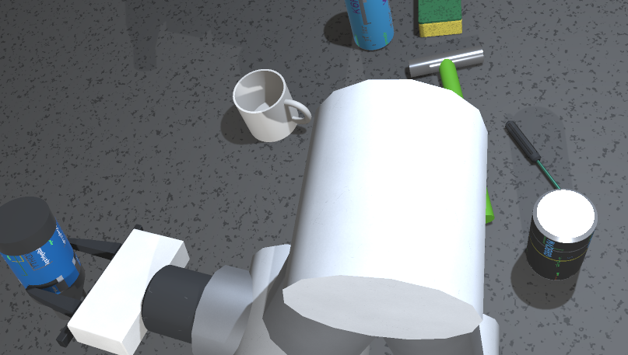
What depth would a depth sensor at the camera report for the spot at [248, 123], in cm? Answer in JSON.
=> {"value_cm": 93.8}
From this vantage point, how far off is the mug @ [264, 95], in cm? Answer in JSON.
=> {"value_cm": 98.8}
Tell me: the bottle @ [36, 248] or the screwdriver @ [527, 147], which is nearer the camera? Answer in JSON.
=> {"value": "bottle"}
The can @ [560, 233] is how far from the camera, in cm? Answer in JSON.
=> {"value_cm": 66.6}
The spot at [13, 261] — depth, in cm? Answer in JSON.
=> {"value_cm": 46.6}
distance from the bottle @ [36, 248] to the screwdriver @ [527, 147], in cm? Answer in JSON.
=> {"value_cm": 63.3}
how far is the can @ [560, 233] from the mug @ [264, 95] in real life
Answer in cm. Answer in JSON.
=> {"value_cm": 50.7}
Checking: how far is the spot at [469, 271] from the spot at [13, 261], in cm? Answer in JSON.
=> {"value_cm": 35.2}
